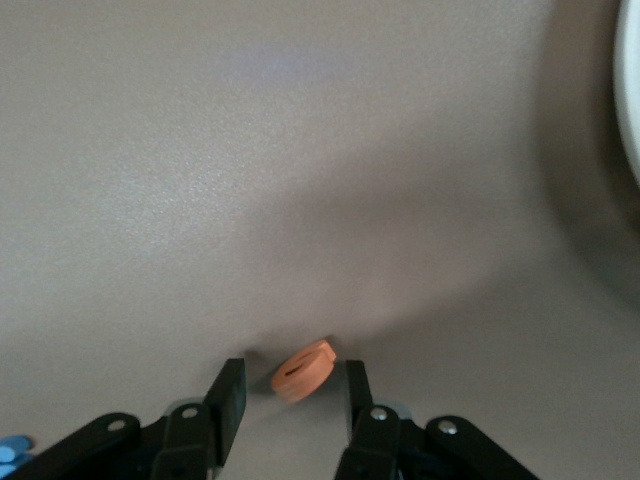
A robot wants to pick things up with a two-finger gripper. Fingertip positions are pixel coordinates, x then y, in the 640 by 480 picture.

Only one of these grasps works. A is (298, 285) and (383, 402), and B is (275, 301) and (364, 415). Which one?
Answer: B

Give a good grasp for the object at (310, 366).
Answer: [[279, 336], [331, 402]]

